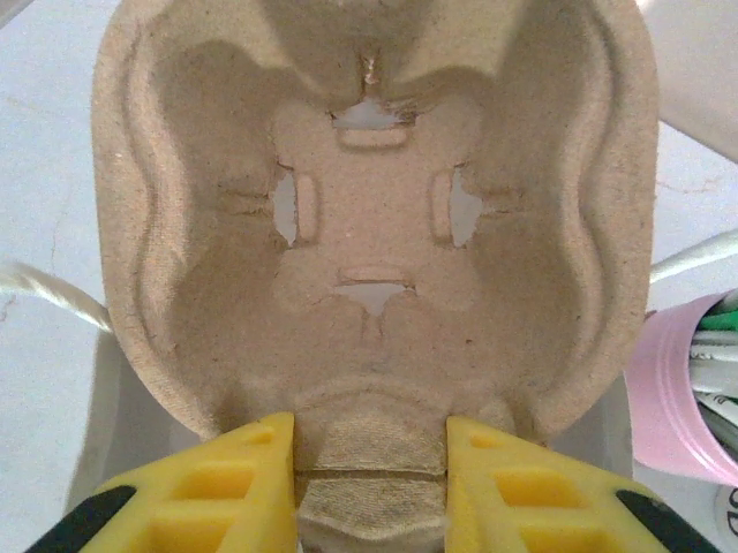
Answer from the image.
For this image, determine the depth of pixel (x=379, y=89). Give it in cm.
11.1 centimetres, roughly.
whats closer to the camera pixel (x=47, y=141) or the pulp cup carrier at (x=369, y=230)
Pretty sure it's the pulp cup carrier at (x=369, y=230).
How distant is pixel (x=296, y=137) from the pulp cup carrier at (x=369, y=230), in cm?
Close to 3.1 centimetres.
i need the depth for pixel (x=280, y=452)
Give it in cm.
Maybe 7.4 centimetres.
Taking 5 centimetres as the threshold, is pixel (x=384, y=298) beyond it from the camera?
Yes
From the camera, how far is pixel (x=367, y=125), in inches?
Depth: 4.8 inches.
